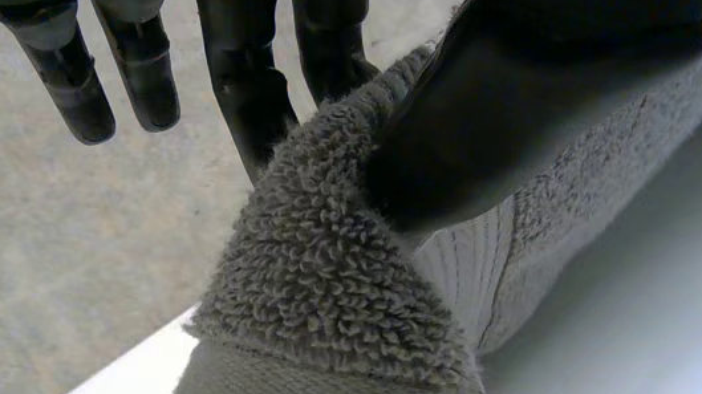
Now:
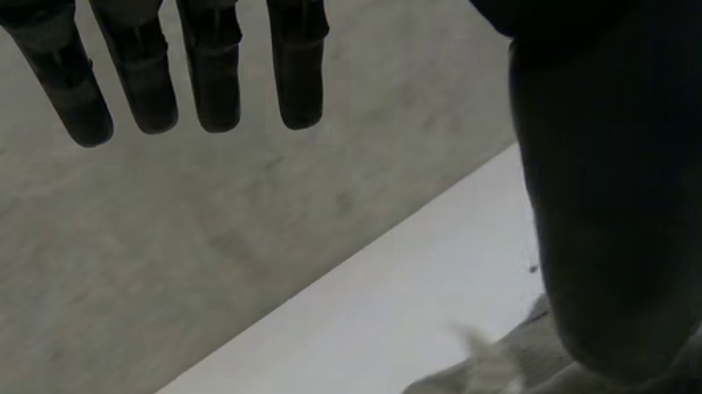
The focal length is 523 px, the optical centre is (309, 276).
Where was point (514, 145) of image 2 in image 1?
hidden
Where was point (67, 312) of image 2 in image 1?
[204, 174]
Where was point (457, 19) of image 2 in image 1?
out of view
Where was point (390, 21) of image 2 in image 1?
out of view
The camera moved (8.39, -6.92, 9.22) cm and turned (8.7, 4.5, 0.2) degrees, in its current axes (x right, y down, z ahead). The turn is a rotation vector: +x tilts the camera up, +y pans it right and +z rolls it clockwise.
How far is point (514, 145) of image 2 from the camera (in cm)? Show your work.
In image 1: hidden, so can't triangulate
Depth ≈ 89.4 cm
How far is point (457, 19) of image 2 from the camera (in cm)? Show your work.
In image 1: out of view, so can't triangulate
Depth ≈ 84.5 cm
